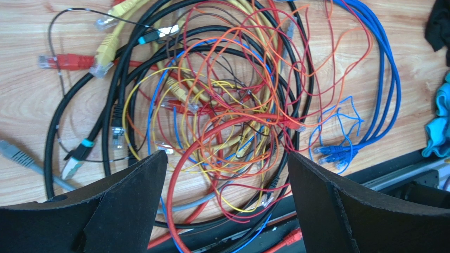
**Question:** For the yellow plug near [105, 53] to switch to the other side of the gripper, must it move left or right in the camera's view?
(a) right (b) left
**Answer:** a

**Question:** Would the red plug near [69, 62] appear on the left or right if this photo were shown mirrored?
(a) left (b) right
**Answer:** b

